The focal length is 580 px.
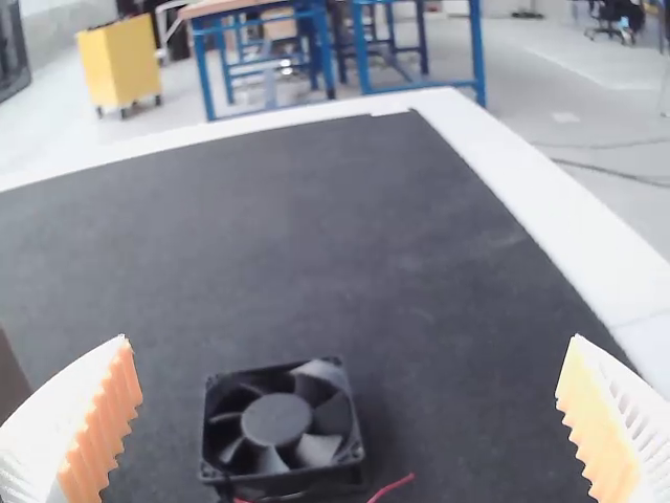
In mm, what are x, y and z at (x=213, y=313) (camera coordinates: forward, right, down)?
(483, -111, 43)

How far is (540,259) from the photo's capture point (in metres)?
0.494

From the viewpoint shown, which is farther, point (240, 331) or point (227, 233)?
point (227, 233)

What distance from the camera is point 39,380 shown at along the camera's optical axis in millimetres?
420

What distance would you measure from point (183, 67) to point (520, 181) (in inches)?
237.16

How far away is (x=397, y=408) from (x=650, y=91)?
13.944 ft

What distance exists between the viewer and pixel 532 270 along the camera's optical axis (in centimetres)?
48.0

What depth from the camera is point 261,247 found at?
0.573 meters

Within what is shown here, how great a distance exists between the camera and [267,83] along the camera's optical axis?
3.729m

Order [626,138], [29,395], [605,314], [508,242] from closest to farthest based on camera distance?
[29,395] < [605,314] < [508,242] < [626,138]

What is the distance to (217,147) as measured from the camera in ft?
2.931

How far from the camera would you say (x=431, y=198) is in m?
0.625

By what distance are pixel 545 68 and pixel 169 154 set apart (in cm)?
417.8

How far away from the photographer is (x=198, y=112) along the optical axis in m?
3.982

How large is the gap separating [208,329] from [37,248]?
353 mm

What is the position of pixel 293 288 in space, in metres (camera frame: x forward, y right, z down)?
(0.503, -0.043, 0.021)

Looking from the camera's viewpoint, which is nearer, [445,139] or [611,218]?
[611,218]
